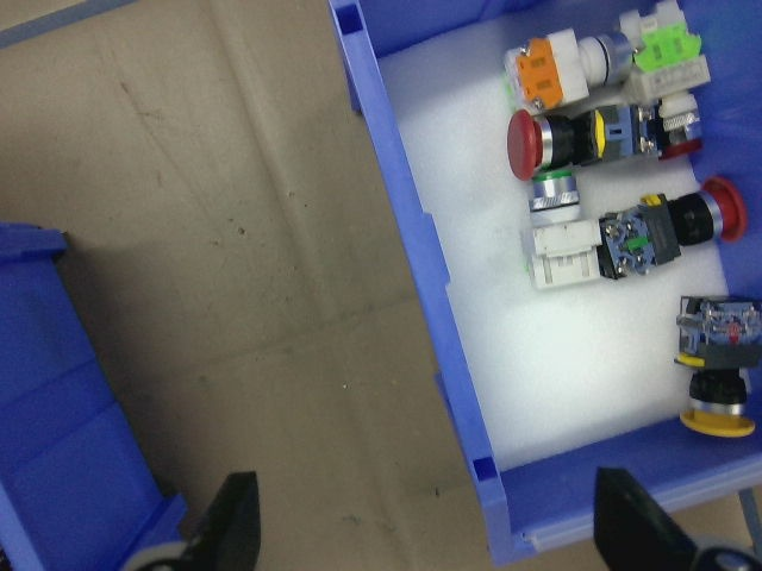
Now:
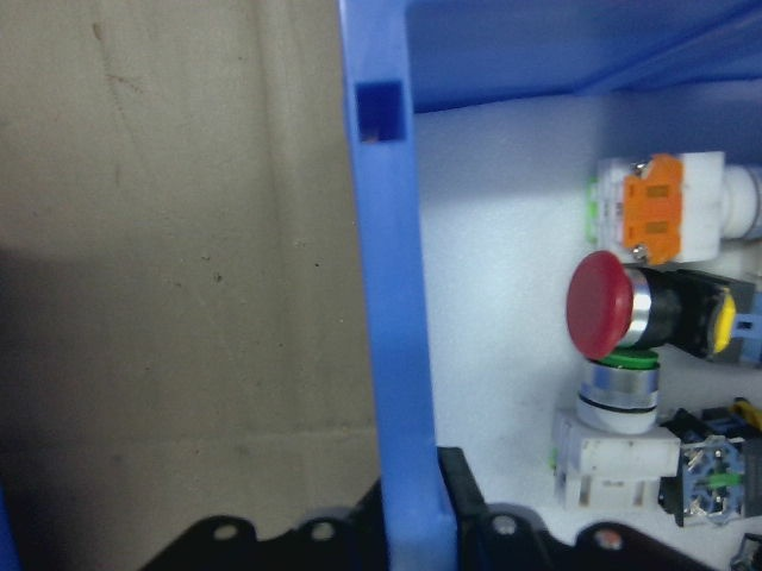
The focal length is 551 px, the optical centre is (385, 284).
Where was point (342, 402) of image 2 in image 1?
[348, 298]
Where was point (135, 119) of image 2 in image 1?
[162, 138]
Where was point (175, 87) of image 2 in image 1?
[183, 110]
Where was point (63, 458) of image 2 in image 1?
[165, 387]
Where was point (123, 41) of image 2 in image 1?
[142, 89]
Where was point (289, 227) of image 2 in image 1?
[281, 184]
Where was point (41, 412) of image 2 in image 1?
[143, 357]
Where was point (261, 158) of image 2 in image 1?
[250, 142]
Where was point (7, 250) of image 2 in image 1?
[97, 248]
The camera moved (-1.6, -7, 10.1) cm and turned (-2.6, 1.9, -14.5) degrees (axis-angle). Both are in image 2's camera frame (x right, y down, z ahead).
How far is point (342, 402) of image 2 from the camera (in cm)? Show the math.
In image 1: (348, 298)
Lens distortion: small
Corrected for the turn = (348, 298) rotated by (2.6, -1.9, 14.5) degrees = (331, 261)
Shift in y = 261 - 402 = -141 px
Pixels from centre = 261 - 284 = -23 px
Depth = (focal length · move down - pixels from centre · move ahead) / shift = (551 · (-7) - (-23) · 10.1) / (-141) = (-3857 - (-232.3)) / (-141) = -3624.7 / (-141) = 25.7 cm
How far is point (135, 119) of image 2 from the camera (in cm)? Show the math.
In image 1: (162, 138)
Lens distortion: small
Corrected for the turn = (162, 138) rotated by (2.6, -1.9, 14.5) degrees = (185, 54)
Shift in y = 54 - 119 = -65 px
Pixels from centre = 54 - 284 = -230 px
Depth = (focal length · move down - pixels from centre · move ahead) / shift = (551 · (-7) - (-230) · 10.1) / (-65) = (-3857 - (-2323)) / (-65) = -1534 / (-65) = 23.6 cm
